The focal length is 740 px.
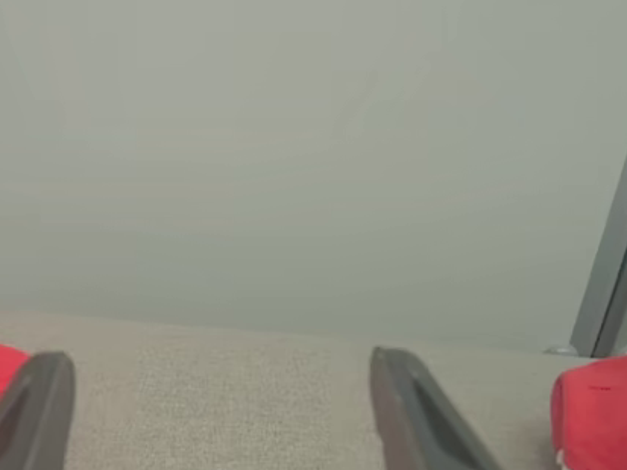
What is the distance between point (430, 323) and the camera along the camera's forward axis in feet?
2.563

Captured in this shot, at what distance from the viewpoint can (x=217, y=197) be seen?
722 millimetres

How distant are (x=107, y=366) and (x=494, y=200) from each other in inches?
18.01

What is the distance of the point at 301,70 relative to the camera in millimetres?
691

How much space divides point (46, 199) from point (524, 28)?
0.464 meters

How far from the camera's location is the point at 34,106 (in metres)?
0.680

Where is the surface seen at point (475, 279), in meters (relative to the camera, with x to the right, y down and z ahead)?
(0.163, 0.047, 0.771)

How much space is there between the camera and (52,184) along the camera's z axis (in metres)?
0.705

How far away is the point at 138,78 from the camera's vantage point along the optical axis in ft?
2.231

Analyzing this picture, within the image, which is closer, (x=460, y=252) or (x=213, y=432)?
(x=213, y=432)

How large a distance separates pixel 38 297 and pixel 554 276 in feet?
1.723

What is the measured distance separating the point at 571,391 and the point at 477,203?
42.6cm

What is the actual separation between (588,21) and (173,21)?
0.362 metres

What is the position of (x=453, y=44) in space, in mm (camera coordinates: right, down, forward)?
(121, -166, 694)

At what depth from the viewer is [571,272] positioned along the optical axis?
77.6 cm

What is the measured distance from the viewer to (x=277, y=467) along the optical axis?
0.326 meters

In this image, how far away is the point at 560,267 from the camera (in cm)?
77.3

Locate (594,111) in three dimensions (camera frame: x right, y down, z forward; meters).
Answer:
(0.255, -0.111, 0.724)

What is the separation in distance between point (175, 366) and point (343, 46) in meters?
0.378
